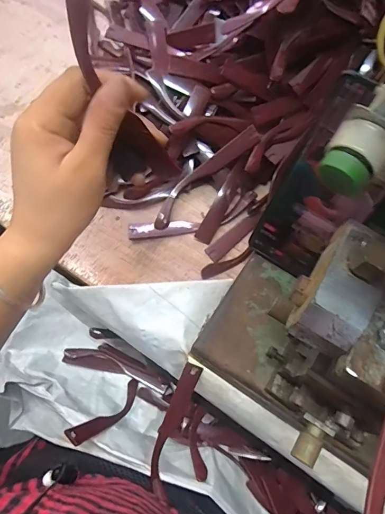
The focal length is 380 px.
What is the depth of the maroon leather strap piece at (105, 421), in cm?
44.8
